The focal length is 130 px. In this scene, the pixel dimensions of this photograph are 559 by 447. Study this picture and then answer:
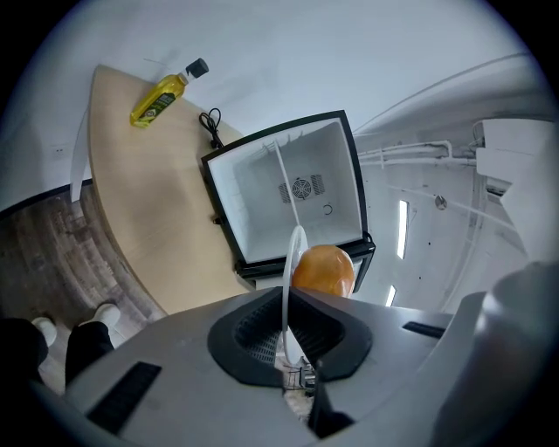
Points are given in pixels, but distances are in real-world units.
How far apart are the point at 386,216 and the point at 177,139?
4.498 m

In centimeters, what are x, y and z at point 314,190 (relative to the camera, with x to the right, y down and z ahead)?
(14.2, -14.0, 54.7)

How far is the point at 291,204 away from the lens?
0.586m

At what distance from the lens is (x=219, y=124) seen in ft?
1.746

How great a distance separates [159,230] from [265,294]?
273 millimetres

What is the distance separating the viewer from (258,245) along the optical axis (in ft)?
1.673

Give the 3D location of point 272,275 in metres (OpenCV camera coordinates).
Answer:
(-0.026, 0.171, 0.413)

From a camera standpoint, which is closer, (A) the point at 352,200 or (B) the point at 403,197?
(A) the point at 352,200

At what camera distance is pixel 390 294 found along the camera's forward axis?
8.063 feet

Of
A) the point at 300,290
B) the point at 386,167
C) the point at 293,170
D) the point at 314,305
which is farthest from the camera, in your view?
the point at 386,167

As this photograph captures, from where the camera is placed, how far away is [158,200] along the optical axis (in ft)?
0.735

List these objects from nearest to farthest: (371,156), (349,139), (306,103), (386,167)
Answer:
(349,139) → (306,103) → (371,156) → (386,167)

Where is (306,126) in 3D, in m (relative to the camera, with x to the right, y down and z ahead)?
(0.068, -0.263, 0.306)

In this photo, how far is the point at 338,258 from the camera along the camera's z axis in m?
0.118

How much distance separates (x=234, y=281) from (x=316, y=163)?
0.554 metres

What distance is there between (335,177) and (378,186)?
155.70 inches

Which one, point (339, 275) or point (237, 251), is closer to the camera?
point (339, 275)

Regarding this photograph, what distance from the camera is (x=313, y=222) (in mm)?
584

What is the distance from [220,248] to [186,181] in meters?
0.230

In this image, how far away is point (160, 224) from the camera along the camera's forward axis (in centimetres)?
22.0

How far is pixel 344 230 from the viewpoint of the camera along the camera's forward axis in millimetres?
439

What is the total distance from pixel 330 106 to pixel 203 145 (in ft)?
2.967

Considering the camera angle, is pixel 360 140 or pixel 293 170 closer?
pixel 293 170
